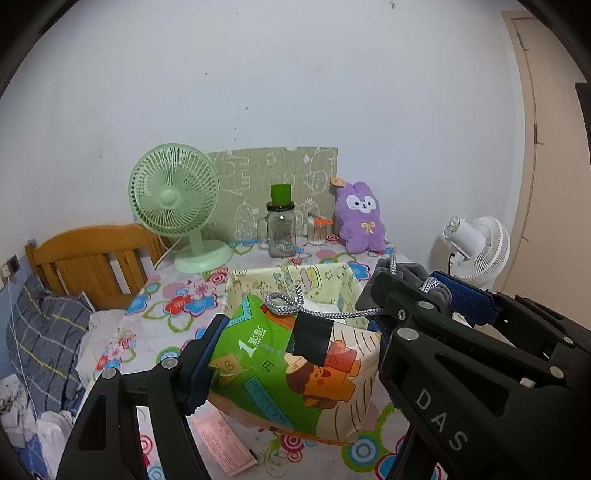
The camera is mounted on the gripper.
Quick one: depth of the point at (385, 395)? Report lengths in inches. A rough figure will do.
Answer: 10 inches
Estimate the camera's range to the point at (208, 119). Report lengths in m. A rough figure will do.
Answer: 0.53 metres
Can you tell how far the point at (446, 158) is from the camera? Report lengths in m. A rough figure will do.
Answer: 0.67 metres
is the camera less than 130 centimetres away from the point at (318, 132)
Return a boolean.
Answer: true
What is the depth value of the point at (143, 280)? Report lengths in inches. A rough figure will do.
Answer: 27 inches
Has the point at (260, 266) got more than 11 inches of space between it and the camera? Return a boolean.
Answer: true
